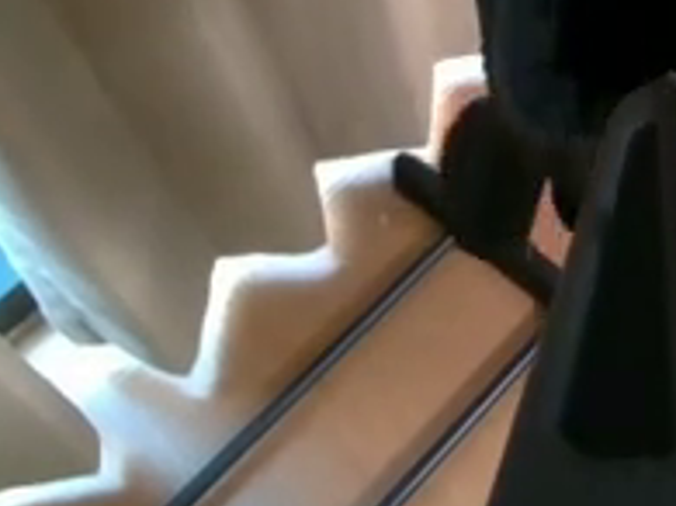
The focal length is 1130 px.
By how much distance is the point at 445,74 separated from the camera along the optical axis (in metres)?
1.349

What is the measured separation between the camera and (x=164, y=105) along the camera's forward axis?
1086 mm

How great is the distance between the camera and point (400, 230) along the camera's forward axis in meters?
1.352

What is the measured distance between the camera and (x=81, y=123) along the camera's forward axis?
1031mm

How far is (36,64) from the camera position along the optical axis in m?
0.955

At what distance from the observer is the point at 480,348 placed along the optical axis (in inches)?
49.66

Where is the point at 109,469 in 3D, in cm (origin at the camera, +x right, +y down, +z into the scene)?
(-22.3, 22.2, 128.9)

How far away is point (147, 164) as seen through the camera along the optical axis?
1.140 meters

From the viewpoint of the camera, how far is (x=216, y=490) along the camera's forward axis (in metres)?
1.250

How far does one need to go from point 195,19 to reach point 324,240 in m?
0.394

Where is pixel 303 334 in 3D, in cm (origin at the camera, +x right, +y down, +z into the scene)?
(-3.0, 8.9, 131.5)

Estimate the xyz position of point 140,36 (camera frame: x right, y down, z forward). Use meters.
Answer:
(-0.158, -0.183, 1.010)

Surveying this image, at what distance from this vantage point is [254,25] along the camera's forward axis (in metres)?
1.116
